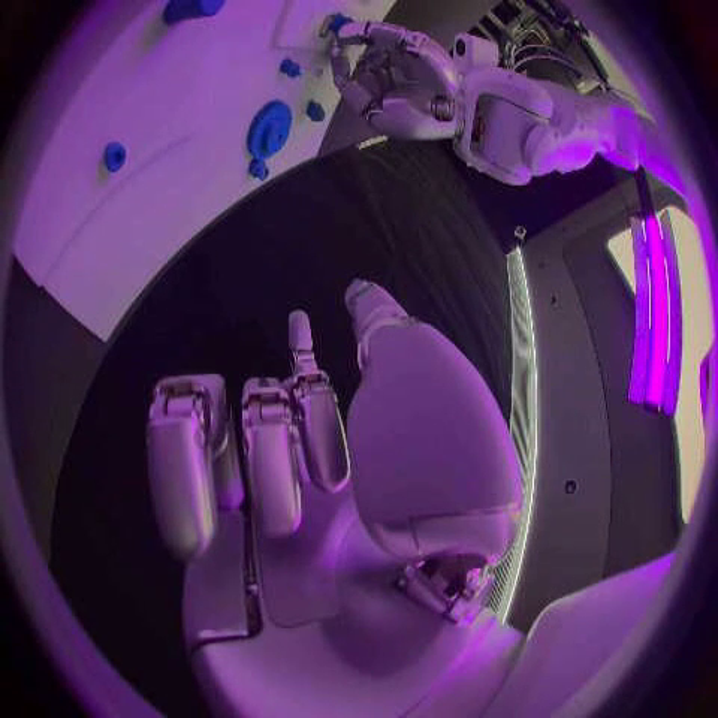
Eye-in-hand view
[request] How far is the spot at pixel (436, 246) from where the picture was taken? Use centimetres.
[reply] The distance between the camera and the spot at pixel (436, 246) comes out to 112 centimetres.
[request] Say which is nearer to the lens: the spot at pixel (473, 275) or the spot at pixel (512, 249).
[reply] Of the spot at pixel (473, 275) and the spot at pixel (512, 249), the shallower in depth is the spot at pixel (473, 275).
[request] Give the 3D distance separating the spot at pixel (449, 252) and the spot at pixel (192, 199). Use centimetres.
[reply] The distance from the spot at pixel (449, 252) to the spot at pixel (192, 199) is 141 centimetres.
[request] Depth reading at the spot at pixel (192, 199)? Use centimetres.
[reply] The photo places the spot at pixel (192, 199) at a depth of 14 centimetres.
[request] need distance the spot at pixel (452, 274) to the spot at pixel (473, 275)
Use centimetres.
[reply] As the crow flies, the spot at pixel (452, 274) to the spot at pixel (473, 275) is 36 centimetres.
